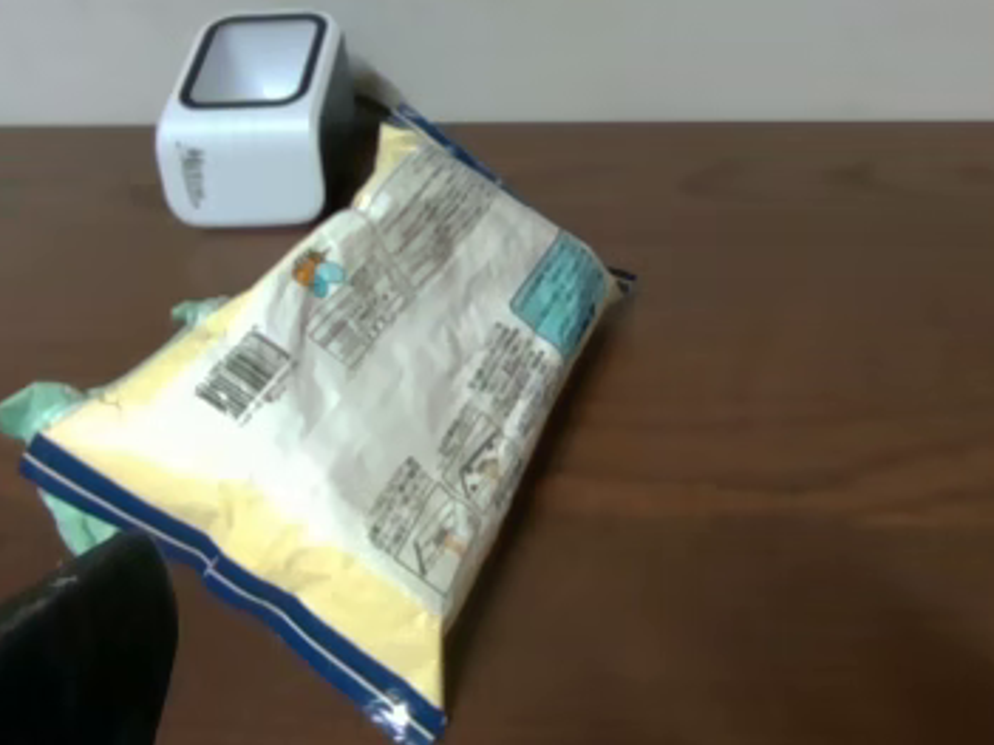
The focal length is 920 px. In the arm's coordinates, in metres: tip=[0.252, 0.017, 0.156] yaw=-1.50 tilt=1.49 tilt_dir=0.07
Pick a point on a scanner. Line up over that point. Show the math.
Scanner: at (250, 114)
Where the gripper would land: below the image
Error right in the image ~ -0.195 m
Error up in the image ~ 0.390 m
Image right, in the arm's axes = (cos(yaw), sin(yaw)) = (cos(-1.50), sin(-1.50)) = (0.071, -0.997)
Image up, in the arm's axes = (-sin(yaw), cos(yaw)) = (0.997, 0.071)
Move = error right * image right + error up * image up = -0.195 * (0.071, -0.997) + 0.390 * (0.997, 0.071) = (0.375, 0.222) m
Goal = tip + move = (0.252, 0.017) + (0.375, 0.222) = (0.627, 0.239) m
Length of the move = sqrt(0.375**2 + 0.222**2) = 0.436 m
Already lined up (within 0.02 m)? 0.436 >= 0.02, so no
